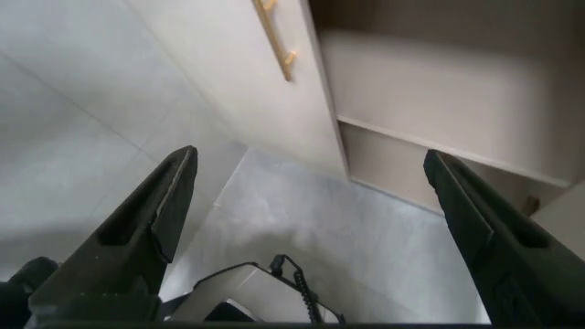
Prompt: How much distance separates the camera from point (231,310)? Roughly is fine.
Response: About 67 cm from the camera.

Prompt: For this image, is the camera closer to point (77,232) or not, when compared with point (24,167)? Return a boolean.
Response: False

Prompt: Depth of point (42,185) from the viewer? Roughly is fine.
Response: Its depth is about 61 cm.

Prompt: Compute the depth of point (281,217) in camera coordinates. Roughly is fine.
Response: 100 cm.

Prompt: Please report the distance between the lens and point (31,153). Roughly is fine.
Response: It's about 58 cm away.

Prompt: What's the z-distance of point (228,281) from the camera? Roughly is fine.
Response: It's roughly 71 cm from the lens.

